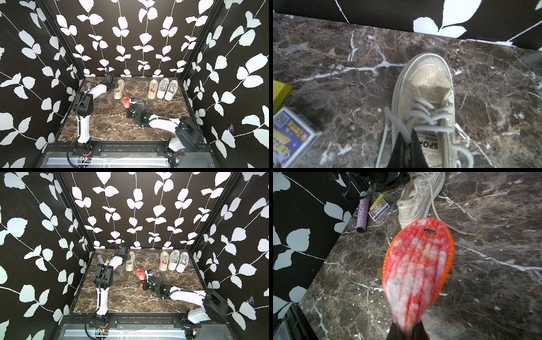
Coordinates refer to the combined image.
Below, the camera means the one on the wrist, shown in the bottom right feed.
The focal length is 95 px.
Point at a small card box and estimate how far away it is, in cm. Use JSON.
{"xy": [378, 209], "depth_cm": 40.0}
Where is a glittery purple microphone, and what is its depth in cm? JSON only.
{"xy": [362, 212], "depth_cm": 42.0}
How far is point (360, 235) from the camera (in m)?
0.418
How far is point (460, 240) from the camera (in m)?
0.224
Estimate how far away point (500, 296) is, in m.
0.160
